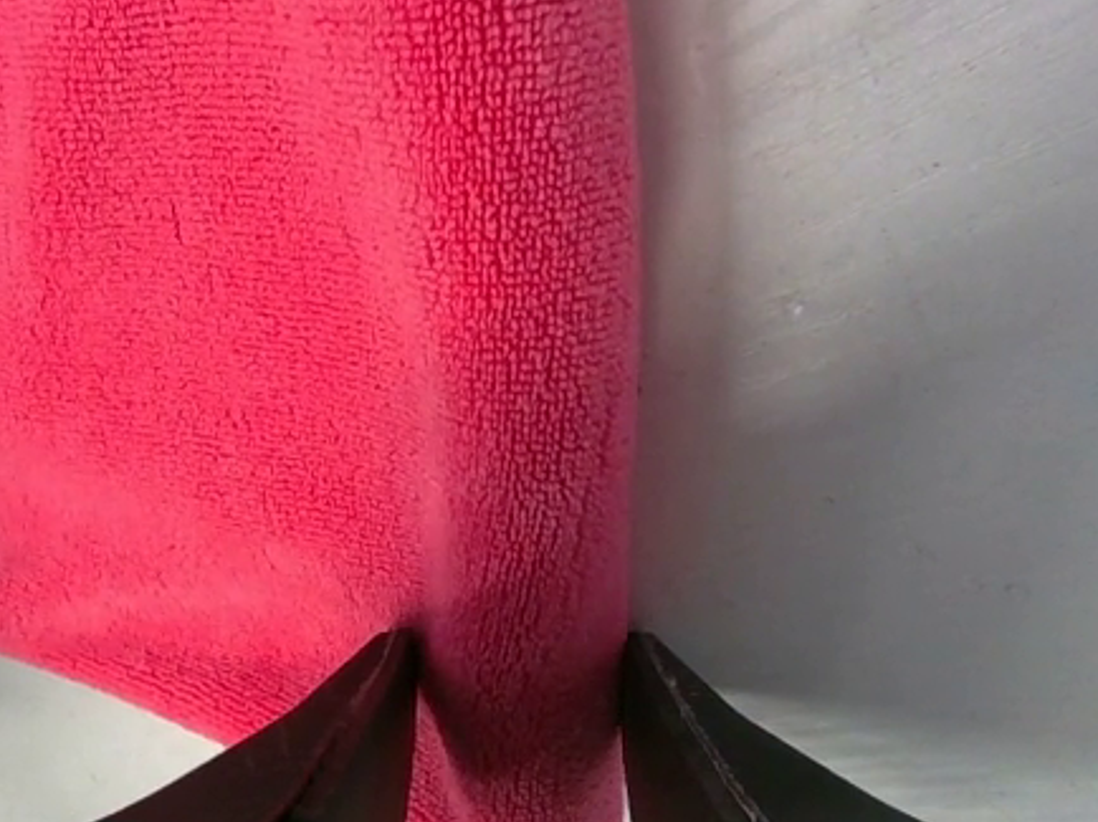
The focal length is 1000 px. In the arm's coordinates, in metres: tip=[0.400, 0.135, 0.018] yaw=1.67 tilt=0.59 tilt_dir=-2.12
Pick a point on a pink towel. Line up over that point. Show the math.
Pink towel: at (165, 266)
Spot straight below the gripper: (516, 656)
Gap right in the picture ≈ -0.055 m
Gap up in the picture ≈ 0.053 m
Picture right, in the arm's axes = (cos(yaw), sin(yaw)) = (cos(1.67), sin(1.67)) = (-0.099, 0.995)
Picture up, in the arm's axes = (-sin(yaw), cos(yaw)) = (-0.995, -0.099)
Move = gap right × picture right + gap up × picture up = -0.055 × (-0.099, 0.995) + 0.053 × (-0.995, -0.099) = (-0.047, -0.060) m
Goal = tip + move = (0.400, 0.135) + (-0.047, -0.060) = (0.353, 0.075) m
Length of the move = √((-0.047)² + (-0.060)²) = 0.076 m
Lined up before the move (within 0.02 m)? 0.076 ≥ 0.02, so no
